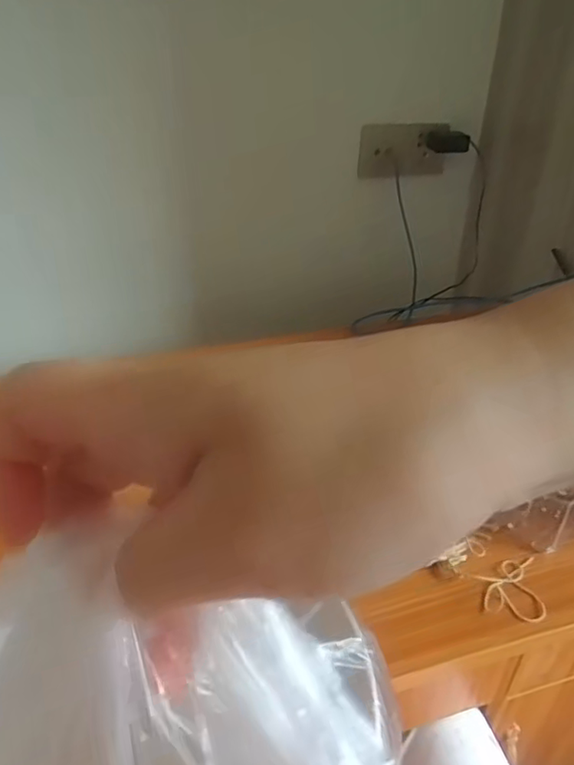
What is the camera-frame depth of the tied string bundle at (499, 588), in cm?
54.1
